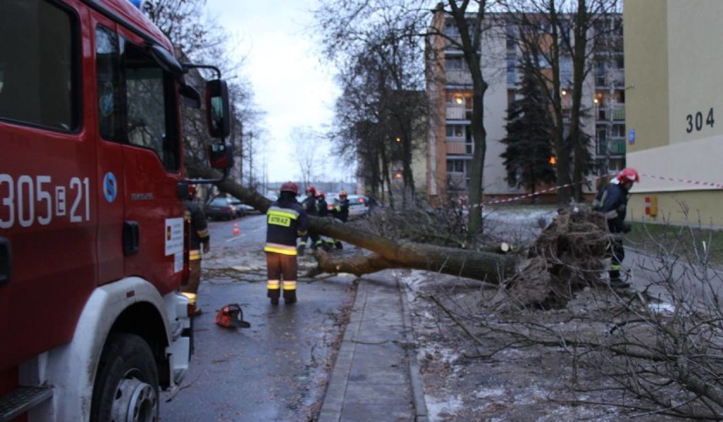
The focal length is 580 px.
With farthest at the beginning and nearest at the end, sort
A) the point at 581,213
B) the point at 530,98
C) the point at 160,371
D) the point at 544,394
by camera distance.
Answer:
the point at 530,98 > the point at 581,213 > the point at 544,394 > the point at 160,371

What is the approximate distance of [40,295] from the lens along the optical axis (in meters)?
2.14

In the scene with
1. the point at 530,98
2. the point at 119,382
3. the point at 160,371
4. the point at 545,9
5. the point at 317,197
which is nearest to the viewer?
the point at 119,382

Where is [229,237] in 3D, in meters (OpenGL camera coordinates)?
(-4.96, -0.99, -21.67)

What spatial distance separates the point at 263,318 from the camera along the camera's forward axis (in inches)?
293

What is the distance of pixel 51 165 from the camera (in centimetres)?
223

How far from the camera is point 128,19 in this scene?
10.2ft

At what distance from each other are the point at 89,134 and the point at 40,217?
22.1 inches

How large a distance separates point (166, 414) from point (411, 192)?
12.4 meters

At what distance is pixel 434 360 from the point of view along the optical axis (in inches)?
209

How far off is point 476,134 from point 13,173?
559 inches

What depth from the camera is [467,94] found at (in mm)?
50094

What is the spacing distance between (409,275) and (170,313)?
7.39 m

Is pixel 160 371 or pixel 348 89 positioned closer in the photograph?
pixel 160 371

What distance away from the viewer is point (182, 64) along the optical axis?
405cm

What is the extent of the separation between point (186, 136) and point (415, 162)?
42721mm

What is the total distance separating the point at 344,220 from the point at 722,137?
1060cm

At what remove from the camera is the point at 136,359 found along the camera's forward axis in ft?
9.36

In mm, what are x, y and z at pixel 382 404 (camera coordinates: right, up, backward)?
(154, -1438, -4281)

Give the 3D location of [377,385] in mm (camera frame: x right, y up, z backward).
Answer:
(128, -1425, -4695)

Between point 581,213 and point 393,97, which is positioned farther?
point 393,97

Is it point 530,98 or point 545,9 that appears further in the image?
point 530,98

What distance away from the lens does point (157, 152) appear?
3471 mm
